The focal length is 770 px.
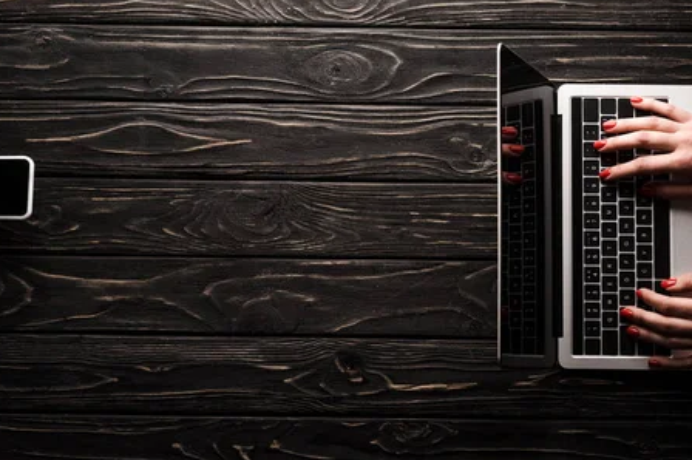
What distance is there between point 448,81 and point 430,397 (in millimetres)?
510

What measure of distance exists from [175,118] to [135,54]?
0.12m

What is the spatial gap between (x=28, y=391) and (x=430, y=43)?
849 millimetres

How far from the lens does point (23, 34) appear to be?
126cm

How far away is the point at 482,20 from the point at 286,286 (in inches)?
21.2

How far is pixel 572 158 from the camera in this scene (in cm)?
118

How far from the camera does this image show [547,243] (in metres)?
1.15

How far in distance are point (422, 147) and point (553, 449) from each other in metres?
0.52

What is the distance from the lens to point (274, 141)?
4.07ft

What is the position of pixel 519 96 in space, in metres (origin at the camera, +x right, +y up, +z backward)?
(0.26, 0.20, -1.14)

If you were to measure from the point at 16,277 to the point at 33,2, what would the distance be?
1.47 feet

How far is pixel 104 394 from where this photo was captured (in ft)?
3.97

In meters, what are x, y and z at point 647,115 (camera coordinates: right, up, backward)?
(0.47, 0.18, -1.19)

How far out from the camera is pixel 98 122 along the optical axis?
125cm

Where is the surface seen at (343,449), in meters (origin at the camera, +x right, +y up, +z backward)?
(0.00, -0.35, -1.20)

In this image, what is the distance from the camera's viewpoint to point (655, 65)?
4.07 ft

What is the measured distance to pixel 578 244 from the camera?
46.3 inches

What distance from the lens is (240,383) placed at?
121cm
